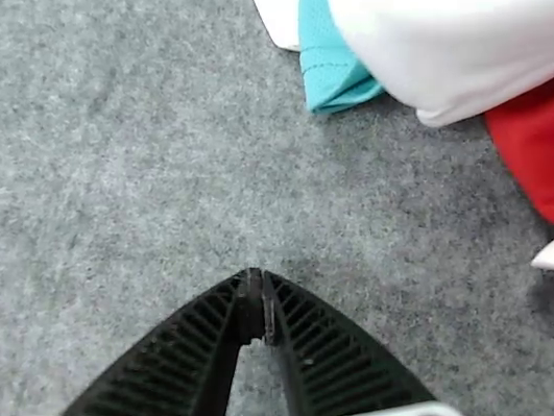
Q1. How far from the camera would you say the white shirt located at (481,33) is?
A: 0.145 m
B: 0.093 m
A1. B

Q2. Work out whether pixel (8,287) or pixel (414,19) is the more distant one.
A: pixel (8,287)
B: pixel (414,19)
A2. A

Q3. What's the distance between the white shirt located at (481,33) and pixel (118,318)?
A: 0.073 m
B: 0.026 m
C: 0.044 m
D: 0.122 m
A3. D

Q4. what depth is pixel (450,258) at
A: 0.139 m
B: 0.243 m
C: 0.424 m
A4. A

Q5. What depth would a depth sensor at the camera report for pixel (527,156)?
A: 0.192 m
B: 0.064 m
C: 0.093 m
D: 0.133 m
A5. D

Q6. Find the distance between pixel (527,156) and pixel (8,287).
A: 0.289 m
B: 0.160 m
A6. B

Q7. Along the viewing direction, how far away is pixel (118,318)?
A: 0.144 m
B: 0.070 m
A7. A

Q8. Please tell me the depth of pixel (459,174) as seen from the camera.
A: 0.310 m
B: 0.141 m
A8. B

